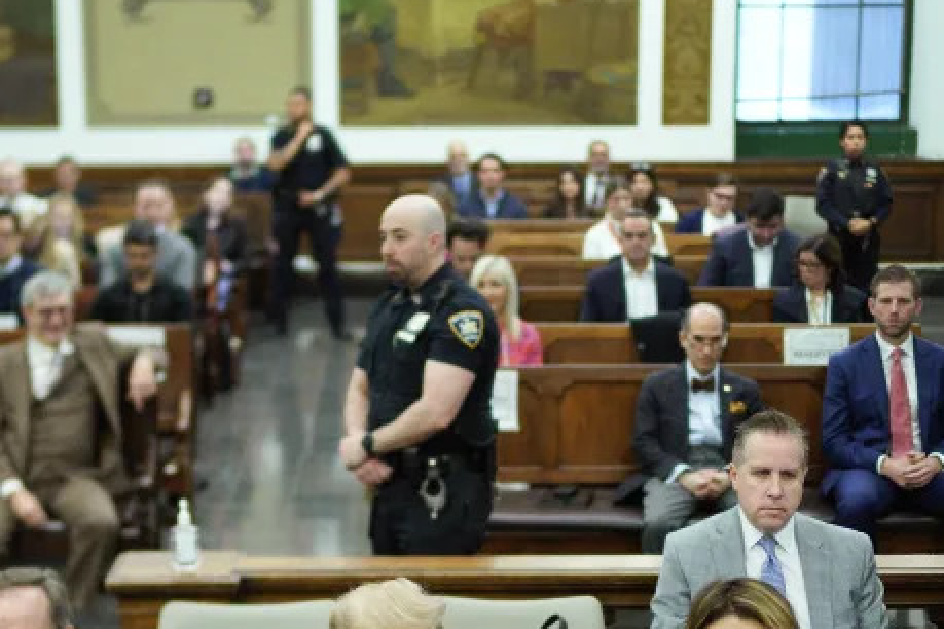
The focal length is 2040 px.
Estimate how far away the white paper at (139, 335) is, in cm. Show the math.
Edge pixels: (107, 335), (166, 335)
Physical size ≈ 27.5 cm
Apparent size = 166 − 107 = 59 px
Depth = focal length × physical size ÷ apparent size = 2040 × 27.5 ÷ 59 = 950.8 cm
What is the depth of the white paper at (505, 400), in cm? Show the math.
Edge pixels: (505, 368), (505, 431)
Physical size ≈ 25.2 cm
Apparent size = 431 − 368 = 63 px
Depth = focal length × physical size ÷ apparent size = 2040 × 25.2 ÷ 63 = 816.0 cm
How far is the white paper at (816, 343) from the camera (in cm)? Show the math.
Edge pixels: (782, 343), (850, 343)
Physical size ≈ 30.4 cm
Apparent size = 850 − 782 = 68 px
Depth = focal length × physical size ÷ apparent size = 2040 × 30.4 ÷ 68 = 912.0 cm
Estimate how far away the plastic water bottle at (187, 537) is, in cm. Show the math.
Edge pixels: (185, 498), (185, 569)
Physical size ≈ 18.7 cm
Apparent size = 569 − 498 = 71 px
Depth = focal length × physical size ÷ apparent size = 2040 × 18.7 ÷ 71 = 537.3 cm
